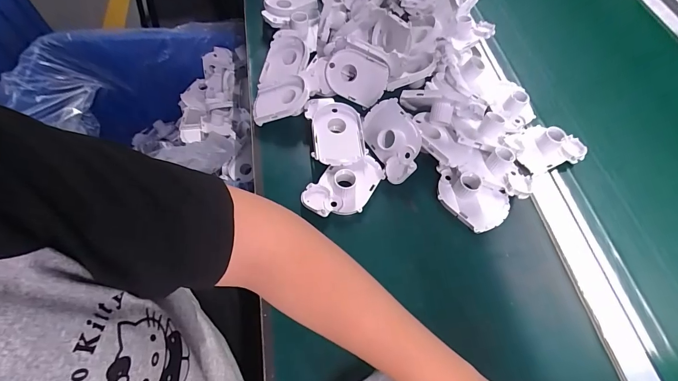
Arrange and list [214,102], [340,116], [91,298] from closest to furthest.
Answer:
[91,298], [340,116], [214,102]

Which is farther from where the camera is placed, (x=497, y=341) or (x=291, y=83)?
(x=291, y=83)

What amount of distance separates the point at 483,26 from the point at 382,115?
10.47 inches

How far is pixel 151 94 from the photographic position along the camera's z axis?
0.782 m

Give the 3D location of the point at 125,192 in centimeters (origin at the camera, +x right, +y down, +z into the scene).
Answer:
(-12.7, 0.1, 20.2)

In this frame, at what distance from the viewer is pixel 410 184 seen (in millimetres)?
427

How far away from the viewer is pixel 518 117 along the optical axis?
0.471 meters

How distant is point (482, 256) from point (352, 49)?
0.311 meters

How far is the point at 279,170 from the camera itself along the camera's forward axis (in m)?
0.429

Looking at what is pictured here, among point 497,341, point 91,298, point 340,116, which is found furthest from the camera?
point 340,116

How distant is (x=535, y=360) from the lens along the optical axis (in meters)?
0.353

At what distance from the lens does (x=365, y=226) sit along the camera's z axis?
0.397m

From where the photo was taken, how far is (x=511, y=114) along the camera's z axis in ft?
1.548

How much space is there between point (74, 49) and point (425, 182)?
76.0cm

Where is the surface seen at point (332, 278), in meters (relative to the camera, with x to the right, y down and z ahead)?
(-0.005, 0.072, 0.275)

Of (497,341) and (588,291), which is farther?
(588,291)

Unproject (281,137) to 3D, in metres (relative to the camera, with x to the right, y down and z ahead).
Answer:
(-0.079, -0.074, 0.466)

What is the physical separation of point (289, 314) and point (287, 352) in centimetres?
6.9

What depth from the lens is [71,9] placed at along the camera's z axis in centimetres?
118.9

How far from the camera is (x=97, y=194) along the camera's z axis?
0.632ft

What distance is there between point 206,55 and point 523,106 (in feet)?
2.130

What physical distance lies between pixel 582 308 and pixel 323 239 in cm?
30.9

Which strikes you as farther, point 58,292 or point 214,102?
point 214,102
